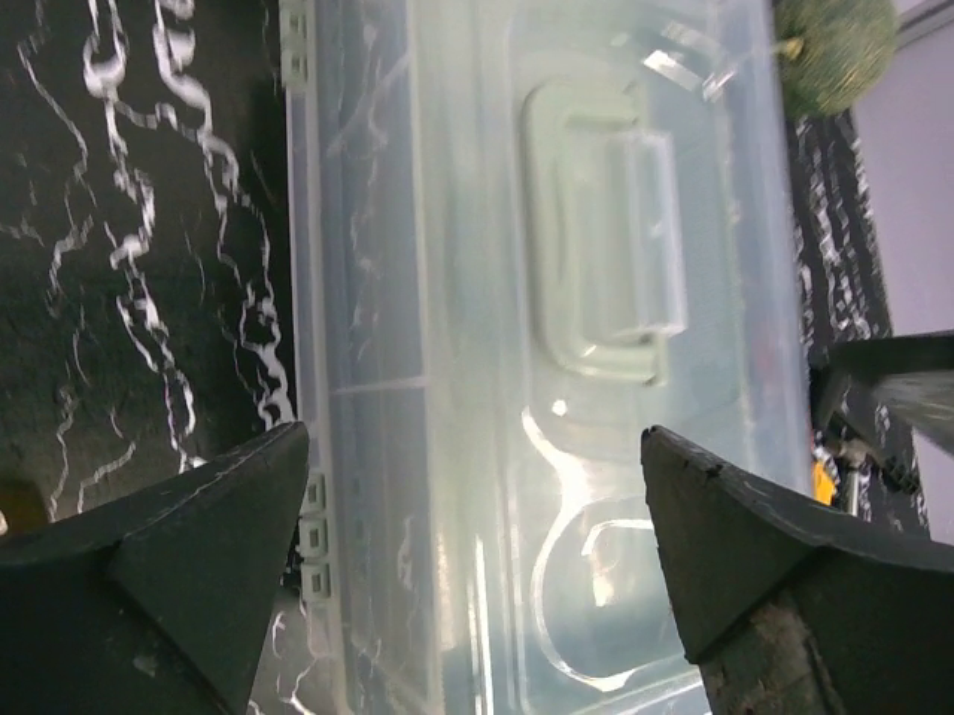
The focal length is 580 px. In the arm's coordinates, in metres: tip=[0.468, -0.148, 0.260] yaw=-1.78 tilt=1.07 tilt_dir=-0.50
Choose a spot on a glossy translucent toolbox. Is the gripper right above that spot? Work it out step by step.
Glossy translucent toolbox: at (544, 271)
Where the gripper would land: (389, 438)
Gap right in the picture ≈ 0.051 m
Gap up in the picture ≈ 0.063 m
Picture right, in the arm's axes = (cos(yaw), sin(yaw)) = (cos(-1.78), sin(-1.78)) = (-0.208, -0.978)
Picture up, in the arm's axes = (-sin(yaw), cos(yaw)) = (0.978, -0.208)
Move = gap right × picture right + gap up × picture up = 0.051 × (-0.208, -0.978) + 0.063 × (0.978, -0.208) = (0.051, -0.063) m
Target = tip + move = (0.468, -0.148) + (0.051, -0.063) = (0.519, -0.211) m
Distance to move = √(0.051² + (-0.063)²) = 0.081 m
Lined up (within 0.02 m)? 0.081 ≥ 0.02, so no
